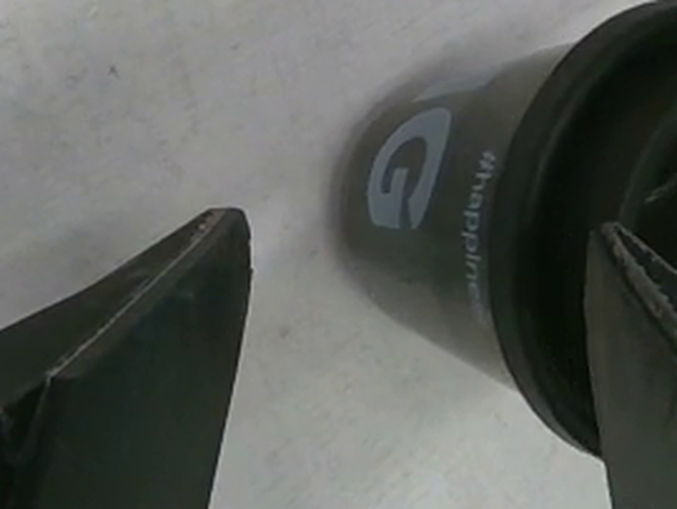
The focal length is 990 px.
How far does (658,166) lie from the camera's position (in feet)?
0.500

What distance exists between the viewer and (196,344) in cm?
12.9

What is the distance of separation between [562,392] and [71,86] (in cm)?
12.4

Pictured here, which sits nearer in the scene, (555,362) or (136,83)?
(555,362)

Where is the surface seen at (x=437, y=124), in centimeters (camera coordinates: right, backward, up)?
(2.1, -20.4, 2.7)

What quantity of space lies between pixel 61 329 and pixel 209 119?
0.136m

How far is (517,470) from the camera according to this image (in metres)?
0.287

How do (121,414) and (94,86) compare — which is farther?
(94,86)

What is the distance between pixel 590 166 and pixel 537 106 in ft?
0.045

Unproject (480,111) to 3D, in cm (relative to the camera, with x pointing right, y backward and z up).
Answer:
(2.8, -18.9, 2.8)

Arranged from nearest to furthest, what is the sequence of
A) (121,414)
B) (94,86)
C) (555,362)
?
(121,414)
(555,362)
(94,86)

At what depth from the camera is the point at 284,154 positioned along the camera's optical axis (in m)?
0.243

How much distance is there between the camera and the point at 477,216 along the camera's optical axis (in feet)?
0.558

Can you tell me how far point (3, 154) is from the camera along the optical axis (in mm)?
214

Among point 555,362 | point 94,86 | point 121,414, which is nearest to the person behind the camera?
point 121,414

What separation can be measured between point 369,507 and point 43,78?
134 mm

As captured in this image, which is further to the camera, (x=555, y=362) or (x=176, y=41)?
(x=176, y=41)

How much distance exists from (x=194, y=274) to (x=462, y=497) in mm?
174

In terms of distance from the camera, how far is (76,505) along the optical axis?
0.092m

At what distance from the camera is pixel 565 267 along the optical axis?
0.162 m

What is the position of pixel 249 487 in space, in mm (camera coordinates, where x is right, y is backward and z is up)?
(-20, -249, -55)

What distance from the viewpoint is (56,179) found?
0.719 ft

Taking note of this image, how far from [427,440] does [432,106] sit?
0.098 meters
